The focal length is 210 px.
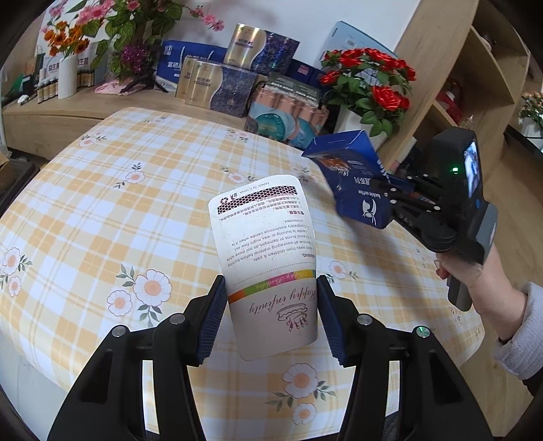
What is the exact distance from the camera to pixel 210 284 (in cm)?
20.6

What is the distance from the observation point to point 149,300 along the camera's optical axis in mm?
167

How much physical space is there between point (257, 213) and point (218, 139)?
0.367 meters

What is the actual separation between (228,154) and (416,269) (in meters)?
0.479

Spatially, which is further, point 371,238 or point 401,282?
point 371,238

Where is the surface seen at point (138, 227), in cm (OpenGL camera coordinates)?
(-15.6, -0.2, -21.2)

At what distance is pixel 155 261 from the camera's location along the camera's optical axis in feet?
0.643

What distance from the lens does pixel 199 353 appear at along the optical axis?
6.3cm

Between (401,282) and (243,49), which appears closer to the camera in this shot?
(401,282)

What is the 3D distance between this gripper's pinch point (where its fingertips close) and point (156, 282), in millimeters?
126

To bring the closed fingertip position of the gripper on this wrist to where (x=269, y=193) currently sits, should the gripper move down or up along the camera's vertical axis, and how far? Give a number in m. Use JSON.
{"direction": "up", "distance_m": 0.054}

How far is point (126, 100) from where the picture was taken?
0.498 m

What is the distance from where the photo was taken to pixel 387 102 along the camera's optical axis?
382 mm

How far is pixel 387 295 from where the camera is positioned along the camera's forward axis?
0.950 feet

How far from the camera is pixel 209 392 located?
131 mm

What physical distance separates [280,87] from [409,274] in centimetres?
62.9

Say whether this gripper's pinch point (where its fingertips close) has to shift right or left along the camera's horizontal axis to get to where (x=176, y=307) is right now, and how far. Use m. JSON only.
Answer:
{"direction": "left", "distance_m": 0.089}

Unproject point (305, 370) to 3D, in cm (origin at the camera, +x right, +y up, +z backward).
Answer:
(3.6, -14.8, -17.4)

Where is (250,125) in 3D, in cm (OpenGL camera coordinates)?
(-5.4, 27.2, -52.1)

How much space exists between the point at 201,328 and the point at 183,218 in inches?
7.88

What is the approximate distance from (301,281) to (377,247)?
12.62 inches

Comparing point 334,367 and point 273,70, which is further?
point 273,70

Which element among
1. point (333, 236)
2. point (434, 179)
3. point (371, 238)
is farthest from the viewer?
point (371, 238)

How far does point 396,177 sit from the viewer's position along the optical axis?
247 millimetres

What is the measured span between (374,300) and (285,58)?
27.87 inches

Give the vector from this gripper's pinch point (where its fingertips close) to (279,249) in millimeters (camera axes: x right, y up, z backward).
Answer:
(5, 21, 14)

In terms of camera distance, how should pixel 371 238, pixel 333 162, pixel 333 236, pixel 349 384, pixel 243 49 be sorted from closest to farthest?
1. pixel 349 384
2. pixel 333 162
3. pixel 333 236
4. pixel 371 238
5. pixel 243 49
